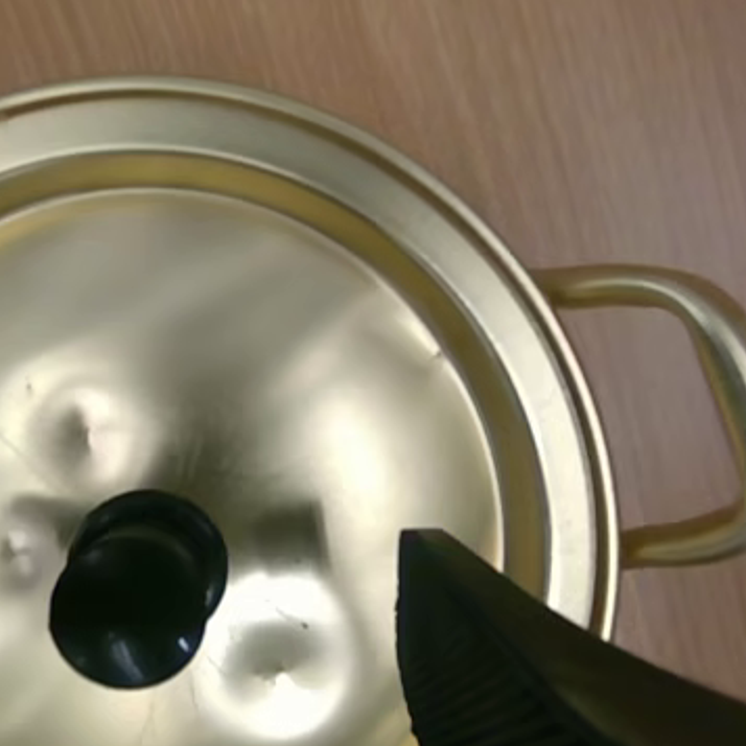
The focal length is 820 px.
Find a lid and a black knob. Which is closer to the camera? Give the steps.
Lid: pixel (86, 293), depth ≈ 15.7 cm
Black knob: pixel (138, 594), depth ≈ 12.3 cm
Depths: 12.3 < 15.7
Closer: black knob
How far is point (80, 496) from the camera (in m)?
0.156
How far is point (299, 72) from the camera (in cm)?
21.7
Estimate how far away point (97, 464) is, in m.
0.156
